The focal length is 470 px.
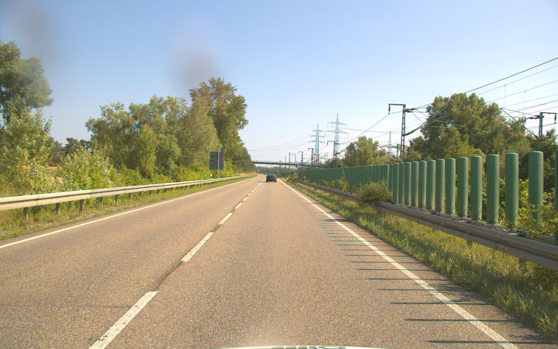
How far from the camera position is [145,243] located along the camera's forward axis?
994 cm

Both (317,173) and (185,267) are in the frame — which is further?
(317,173)

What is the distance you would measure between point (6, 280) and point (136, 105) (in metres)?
58.7

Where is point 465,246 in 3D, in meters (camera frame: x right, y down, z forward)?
(3.62, 1.41, 9.35)

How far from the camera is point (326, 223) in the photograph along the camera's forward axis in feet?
48.1

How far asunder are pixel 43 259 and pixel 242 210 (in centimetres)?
1111

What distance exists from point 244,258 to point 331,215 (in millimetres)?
9424

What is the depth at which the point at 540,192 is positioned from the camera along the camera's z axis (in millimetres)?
7145

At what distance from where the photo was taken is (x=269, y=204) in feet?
75.3

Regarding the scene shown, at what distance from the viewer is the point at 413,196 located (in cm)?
1319

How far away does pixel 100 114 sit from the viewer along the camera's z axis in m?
59.9

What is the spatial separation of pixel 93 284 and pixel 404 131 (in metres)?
41.1

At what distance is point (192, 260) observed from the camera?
8.17 metres

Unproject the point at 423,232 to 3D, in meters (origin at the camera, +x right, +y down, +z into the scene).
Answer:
(3.31, 1.38, 11.12)

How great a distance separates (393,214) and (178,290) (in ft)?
34.3

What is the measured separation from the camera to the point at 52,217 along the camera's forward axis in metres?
14.7

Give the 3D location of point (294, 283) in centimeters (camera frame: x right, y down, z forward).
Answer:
(15, 149, 658)

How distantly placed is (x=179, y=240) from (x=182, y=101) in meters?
58.7

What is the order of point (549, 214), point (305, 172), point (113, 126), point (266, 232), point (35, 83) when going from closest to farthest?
1. point (549, 214)
2. point (266, 232)
3. point (305, 172)
4. point (113, 126)
5. point (35, 83)

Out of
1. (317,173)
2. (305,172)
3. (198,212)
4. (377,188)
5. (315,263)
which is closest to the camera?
(315,263)

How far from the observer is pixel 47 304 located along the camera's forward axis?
17.6 ft

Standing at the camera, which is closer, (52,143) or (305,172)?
(52,143)

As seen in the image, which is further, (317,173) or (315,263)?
(317,173)
